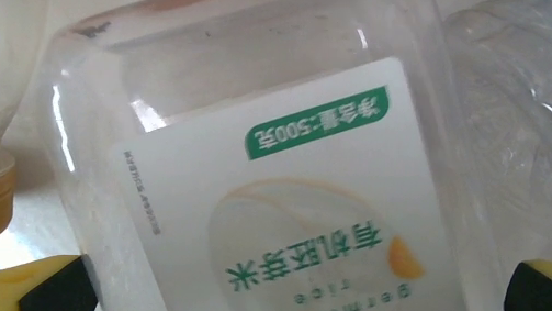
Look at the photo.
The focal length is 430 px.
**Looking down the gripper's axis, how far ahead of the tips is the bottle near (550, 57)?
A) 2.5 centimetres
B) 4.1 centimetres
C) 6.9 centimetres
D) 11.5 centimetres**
C) 6.9 centimetres

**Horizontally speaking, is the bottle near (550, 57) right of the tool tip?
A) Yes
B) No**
A) Yes

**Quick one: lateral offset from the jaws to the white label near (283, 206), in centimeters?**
0.4 centimetres left.

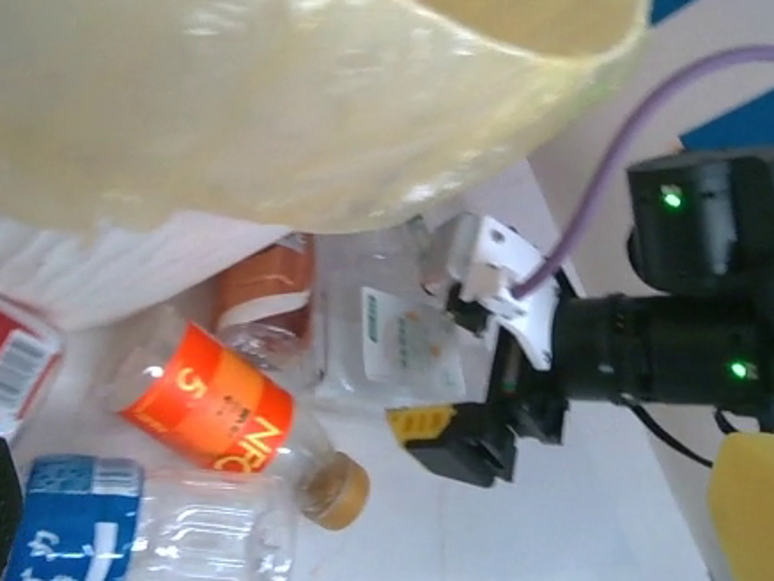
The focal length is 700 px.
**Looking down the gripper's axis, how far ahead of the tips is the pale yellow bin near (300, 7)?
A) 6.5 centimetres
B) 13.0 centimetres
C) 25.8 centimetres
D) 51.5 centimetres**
A) 6.5 centimetres

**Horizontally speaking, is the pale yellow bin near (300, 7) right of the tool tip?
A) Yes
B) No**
B) No

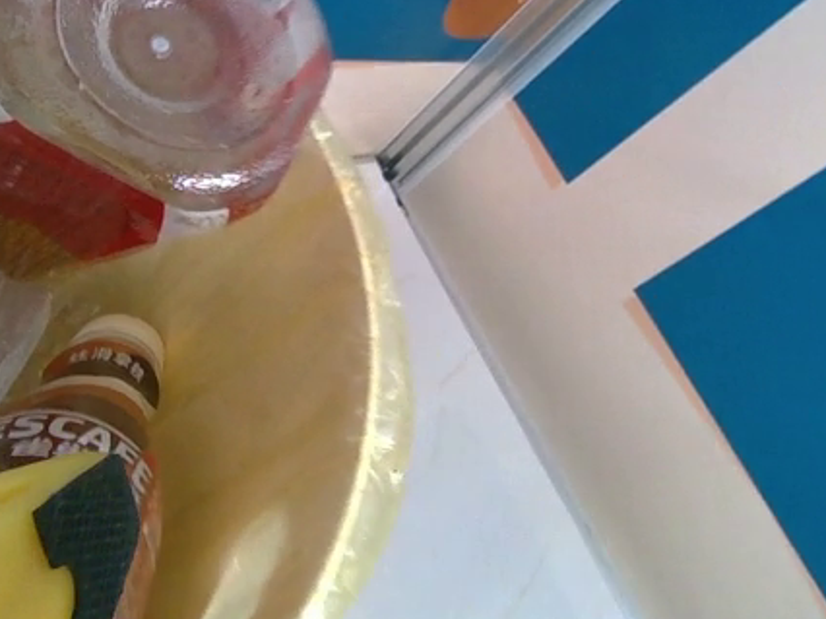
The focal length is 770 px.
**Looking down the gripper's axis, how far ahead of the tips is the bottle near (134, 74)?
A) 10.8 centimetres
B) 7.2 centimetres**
B) 7.2 centimetres

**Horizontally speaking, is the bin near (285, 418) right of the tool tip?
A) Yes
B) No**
B) No

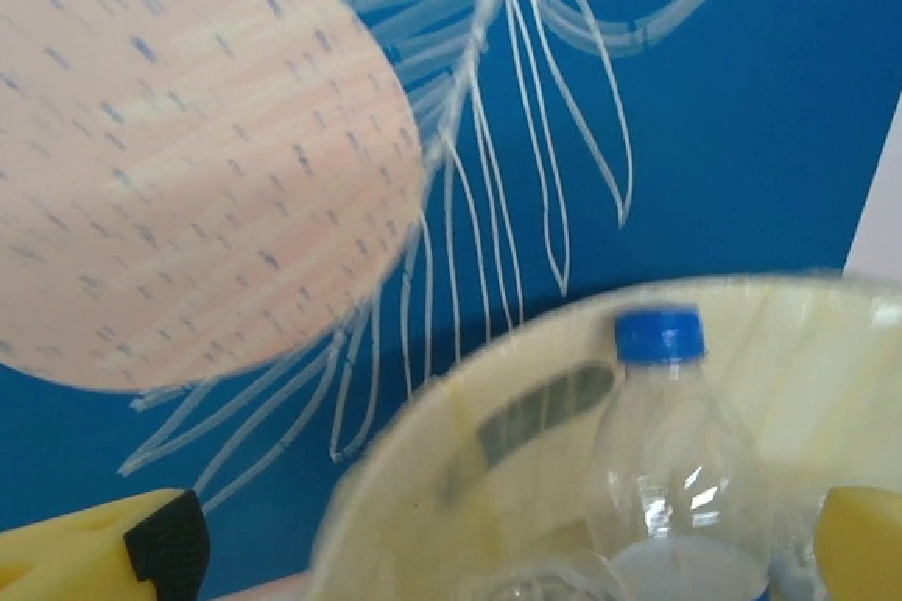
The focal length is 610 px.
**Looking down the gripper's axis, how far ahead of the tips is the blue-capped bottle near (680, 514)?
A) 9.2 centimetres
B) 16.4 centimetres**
A) 9.2 centimetres

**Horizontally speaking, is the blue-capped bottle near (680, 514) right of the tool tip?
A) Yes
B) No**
A) Yes

